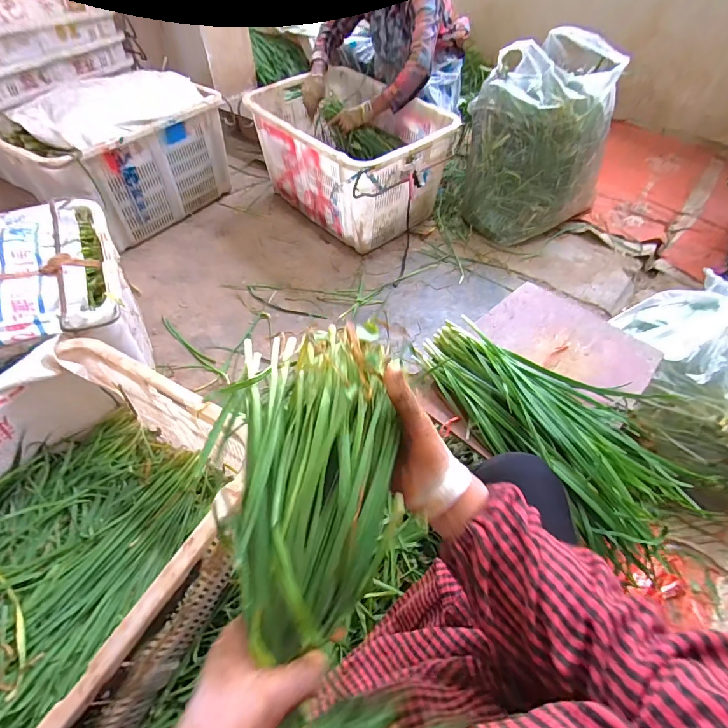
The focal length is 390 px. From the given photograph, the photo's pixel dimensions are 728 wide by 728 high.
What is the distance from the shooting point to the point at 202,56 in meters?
1.757

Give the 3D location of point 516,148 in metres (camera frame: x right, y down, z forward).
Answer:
(0.500, -0.707, 1.283)

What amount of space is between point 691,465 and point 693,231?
119.5cm

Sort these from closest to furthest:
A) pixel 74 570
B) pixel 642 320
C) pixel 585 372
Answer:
pixel 74 570 → pixel 585 372 → pixel 642 320

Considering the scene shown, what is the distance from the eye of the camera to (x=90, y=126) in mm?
1211

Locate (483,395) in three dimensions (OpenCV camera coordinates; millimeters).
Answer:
(203, 53, 662)

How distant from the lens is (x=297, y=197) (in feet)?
5.010

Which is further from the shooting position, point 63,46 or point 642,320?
point 63,46

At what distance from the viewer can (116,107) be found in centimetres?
126.8

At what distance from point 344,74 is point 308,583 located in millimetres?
1854

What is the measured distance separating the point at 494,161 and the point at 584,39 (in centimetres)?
44.8

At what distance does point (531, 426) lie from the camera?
0.618 metres

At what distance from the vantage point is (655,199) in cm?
166.2

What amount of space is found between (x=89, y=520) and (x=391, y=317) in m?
0.903

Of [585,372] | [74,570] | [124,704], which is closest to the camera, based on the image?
[124,704]

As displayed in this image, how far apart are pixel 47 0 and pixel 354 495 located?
207.5cm

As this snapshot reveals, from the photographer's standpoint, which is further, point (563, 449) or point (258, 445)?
point (563, 449)

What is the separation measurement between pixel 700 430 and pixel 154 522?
1.127 meters

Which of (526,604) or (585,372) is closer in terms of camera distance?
(526,604)

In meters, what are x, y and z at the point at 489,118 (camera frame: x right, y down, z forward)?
(0.428, -0.835, 1.331)

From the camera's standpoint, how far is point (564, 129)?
121.7 centimetres

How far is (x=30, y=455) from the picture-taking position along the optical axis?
0.735 metres

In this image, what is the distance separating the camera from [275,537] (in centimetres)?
28.6
